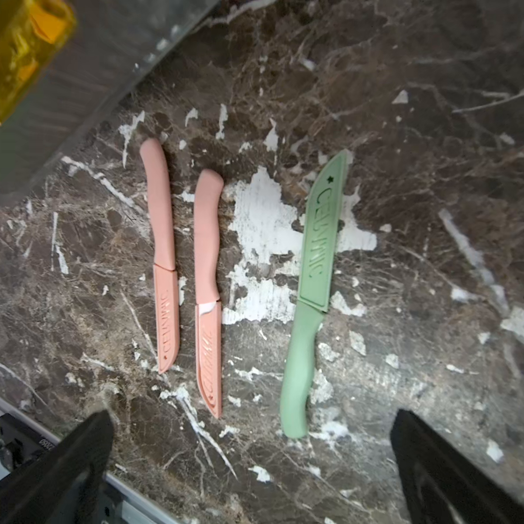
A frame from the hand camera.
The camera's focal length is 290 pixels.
[request] To approach the salmon pink fruit knife at <152, 155>, should a gripper at the image's centre head right or left in the picture?
[reply] left
[request] To shrink the gap between the salmon pink fruit knife at <152, 155> and the teal fruit knife at <327, 191>, which way in the picture should the salmon pink fruit knife at <152, 155> be slid, right or left?
[reply] right
